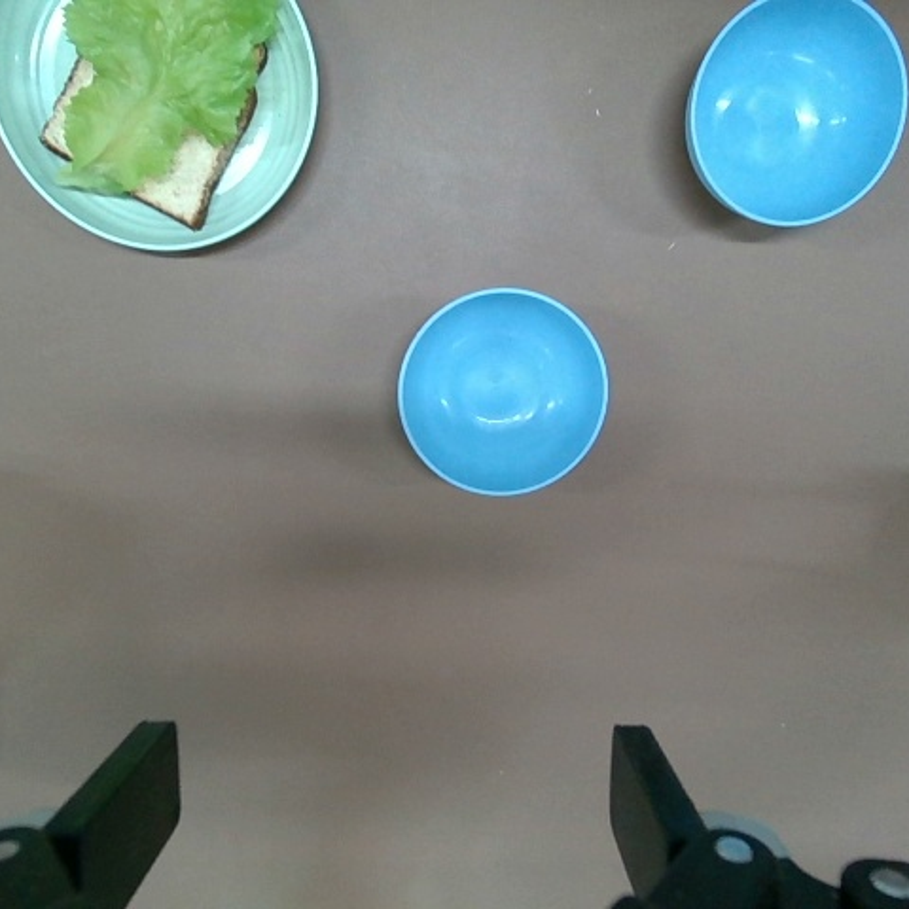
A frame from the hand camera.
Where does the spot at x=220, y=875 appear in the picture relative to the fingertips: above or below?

below

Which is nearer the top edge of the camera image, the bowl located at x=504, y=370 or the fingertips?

the bowl located at x=504, y=370

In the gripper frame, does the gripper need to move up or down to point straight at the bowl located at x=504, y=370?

up

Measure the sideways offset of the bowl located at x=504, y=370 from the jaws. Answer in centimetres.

5 cm right

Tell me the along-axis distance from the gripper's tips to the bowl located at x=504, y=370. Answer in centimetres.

35 cm

